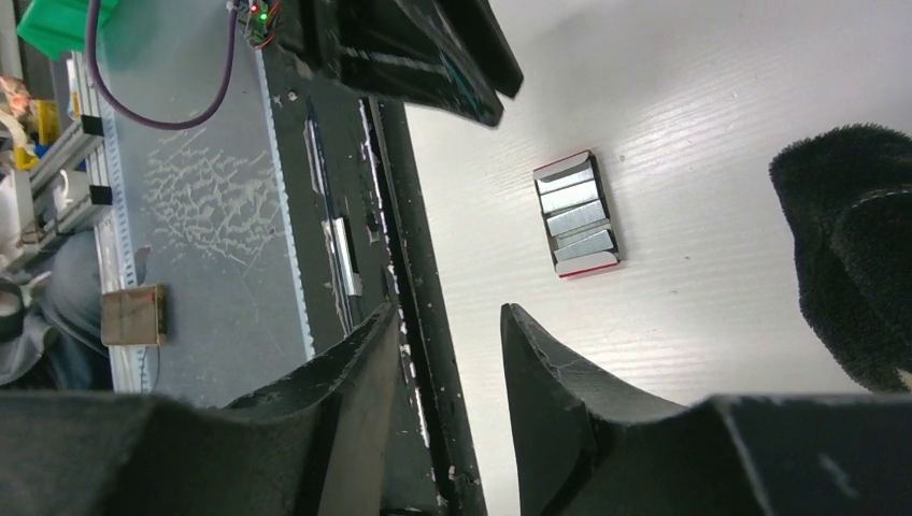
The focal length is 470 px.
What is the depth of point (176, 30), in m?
0.56
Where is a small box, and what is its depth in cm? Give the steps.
Location: (568, 180)
Edge pixels: (562, 159), (589, 271)
Size in the image = sqrt((589 - 562)**2 + (271 - 159)**2) = 115 px
Real size ~ 7.2 cm
Distance from the camera = focal length * real size / size in the image = 470 * 7.2 / 115 = 29.4 cm
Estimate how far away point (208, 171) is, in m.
0.53
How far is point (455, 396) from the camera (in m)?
0.36
